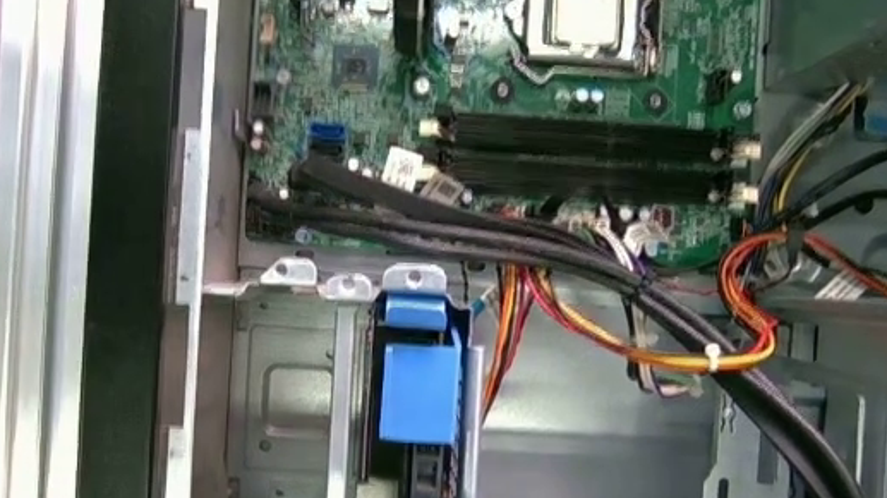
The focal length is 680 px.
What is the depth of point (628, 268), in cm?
27.1
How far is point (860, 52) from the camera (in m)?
0.282
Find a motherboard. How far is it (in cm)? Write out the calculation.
Location: (518, 38)
Edges: (254, 41), (758, 67)
Size in the image = sqrt((758 - 254)**2 + (67 - 41)**2) = 505 px
Real size ~ 24.7 cm
Distance = focal length * real size / size in the image = 680 * 24.7 / 505 = 33.3 cm
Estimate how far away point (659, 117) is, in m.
0.331
